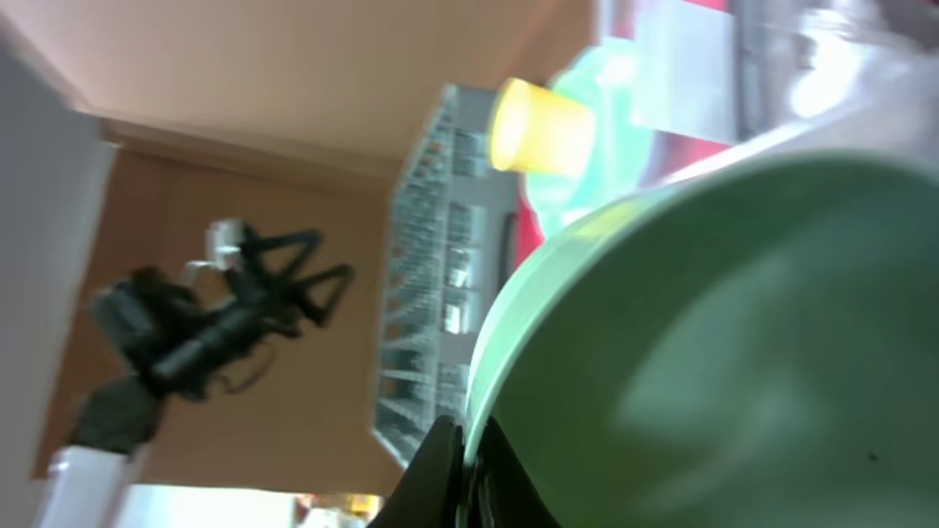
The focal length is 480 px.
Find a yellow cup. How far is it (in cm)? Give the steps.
Position in the image: (543, 123)
Edges: (532, 171), (552, 93)
Size in pixels = sqrt((552 - 532)^2 + (171 - 93)^2) = 81 px
Actual size ≈ 6.4 cm
Depth = focal length * actual size / size in pixels = 480 * 6.4 / 81 = 37.9 cm
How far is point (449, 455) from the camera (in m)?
0.074
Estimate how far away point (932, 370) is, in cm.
11.3
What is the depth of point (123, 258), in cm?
101.7
